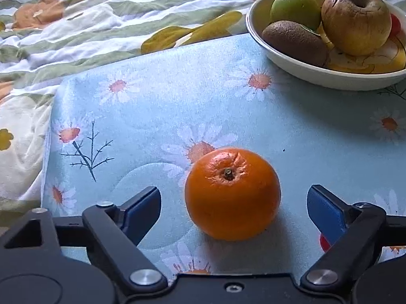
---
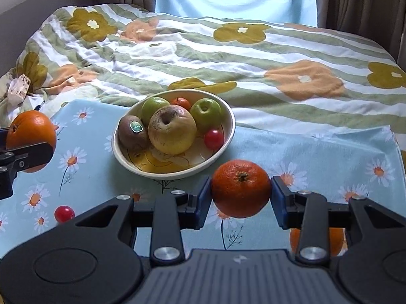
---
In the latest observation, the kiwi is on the left.
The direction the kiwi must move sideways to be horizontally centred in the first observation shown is left.
